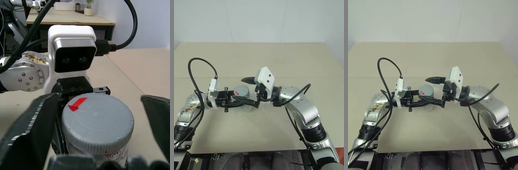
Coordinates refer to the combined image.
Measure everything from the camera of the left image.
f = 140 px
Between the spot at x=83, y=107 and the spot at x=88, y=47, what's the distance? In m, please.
0.061 m

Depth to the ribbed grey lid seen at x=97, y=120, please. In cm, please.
8.7 cm

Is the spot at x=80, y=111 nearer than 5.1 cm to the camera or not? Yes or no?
no

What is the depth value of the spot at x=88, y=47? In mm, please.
131 mm

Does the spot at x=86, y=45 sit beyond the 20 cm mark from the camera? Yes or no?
no

